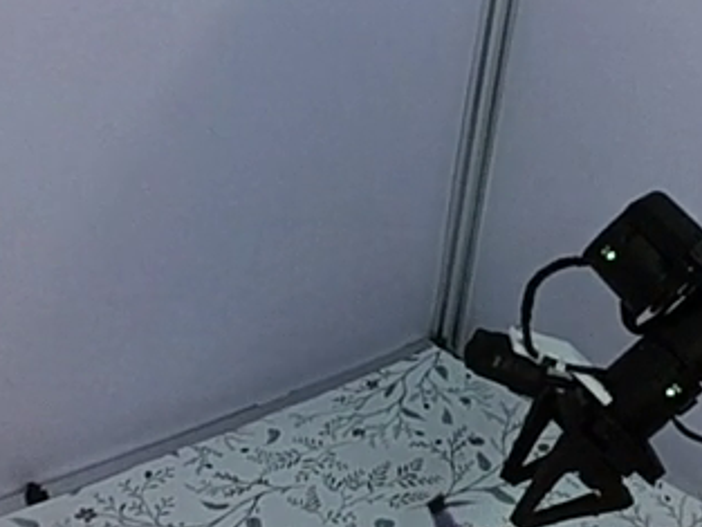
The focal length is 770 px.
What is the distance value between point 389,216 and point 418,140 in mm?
94

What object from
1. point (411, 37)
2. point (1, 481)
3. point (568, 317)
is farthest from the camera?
point (568, 317)

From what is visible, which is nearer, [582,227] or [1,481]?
[1,481]

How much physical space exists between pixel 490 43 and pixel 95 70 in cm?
47.1

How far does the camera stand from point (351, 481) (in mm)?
740

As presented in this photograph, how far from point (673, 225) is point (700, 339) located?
7.6cm

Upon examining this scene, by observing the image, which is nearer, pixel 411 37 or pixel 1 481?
pixel 1 481

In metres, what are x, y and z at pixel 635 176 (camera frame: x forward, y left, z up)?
(0.770, -0.302, 0.091)

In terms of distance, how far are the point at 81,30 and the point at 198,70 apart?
117mm

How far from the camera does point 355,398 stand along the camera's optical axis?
2.841 feet

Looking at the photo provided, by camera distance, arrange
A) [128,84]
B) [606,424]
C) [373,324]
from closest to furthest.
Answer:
[606,424], [128,84], [373,324]

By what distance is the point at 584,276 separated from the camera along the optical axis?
2.797 ft

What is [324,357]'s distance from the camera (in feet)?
2.972

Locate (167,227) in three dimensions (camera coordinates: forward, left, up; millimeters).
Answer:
(688, 168, 30)

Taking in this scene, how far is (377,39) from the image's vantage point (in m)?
0.760

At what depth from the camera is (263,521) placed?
2.232ft

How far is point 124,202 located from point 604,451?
43.9 centimetres

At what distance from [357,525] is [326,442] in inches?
4.84

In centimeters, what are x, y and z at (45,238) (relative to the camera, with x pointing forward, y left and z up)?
(61.3, 25.7, 1.6)

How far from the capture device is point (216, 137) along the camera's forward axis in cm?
68.5

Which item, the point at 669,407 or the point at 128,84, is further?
the point at 128,84

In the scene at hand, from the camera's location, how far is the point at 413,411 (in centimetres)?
85.2

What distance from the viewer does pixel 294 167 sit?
0.760 meters
